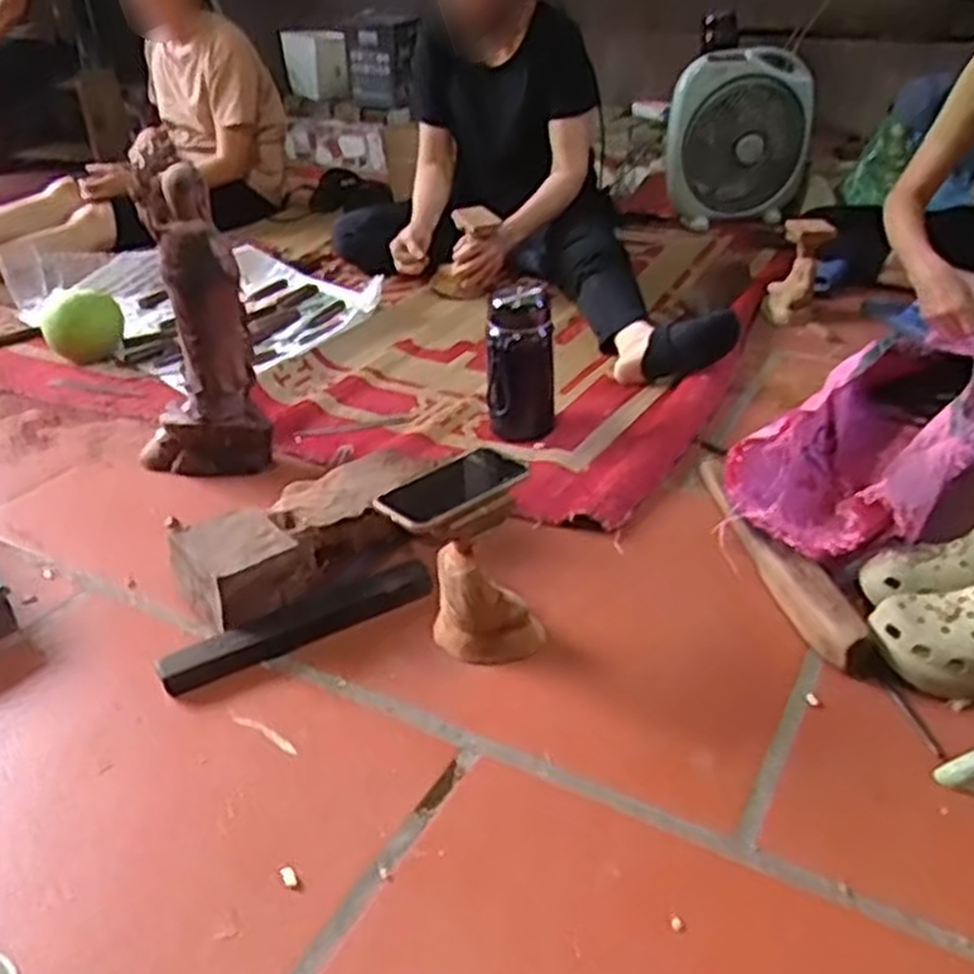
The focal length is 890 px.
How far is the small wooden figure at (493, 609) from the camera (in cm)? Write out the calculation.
Edges: (437, 553), (535, 653)
True size ≈ 14.2 cm
Size in the image = √((535 - 437)² + (653 - 553)²) = 140 px
Depth = focal length · true size / size in the image = 890 · 14.2 / 140 = 90.3 cm
